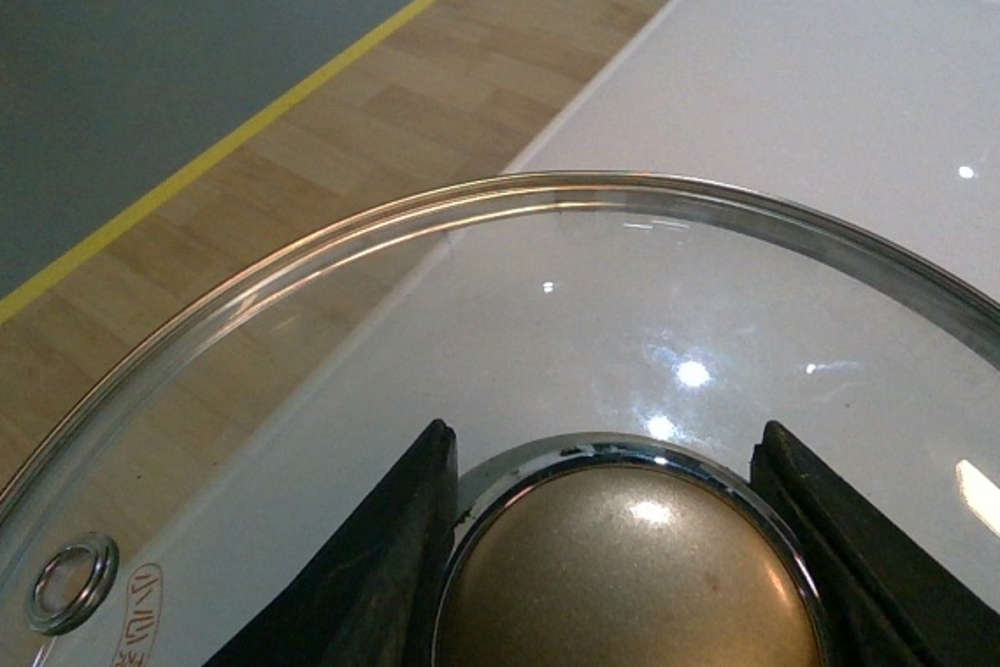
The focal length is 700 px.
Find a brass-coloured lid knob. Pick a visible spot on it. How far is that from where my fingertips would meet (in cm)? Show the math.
Where the fingertips would meet: at (600, 443), depth: about 10.2 cm
Brass-coloured lid knob: at (623, 588), depth: about 7.4 cm
Forward = object depth - fingertip depth = 7.4 - 10.2 = -2.8 cm
Right of the fingertips: about 0.0 cm
Down from the fingertips: about 1.0 cm
Straight-line distance = sqrt(forward^2 + right^2 + down^2) = sqrt((-2.8)^2 + 0.0^2 + 1.0^2) = 3.0 cm
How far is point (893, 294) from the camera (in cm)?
16.8
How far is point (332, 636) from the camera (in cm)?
6.1
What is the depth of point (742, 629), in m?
0.072
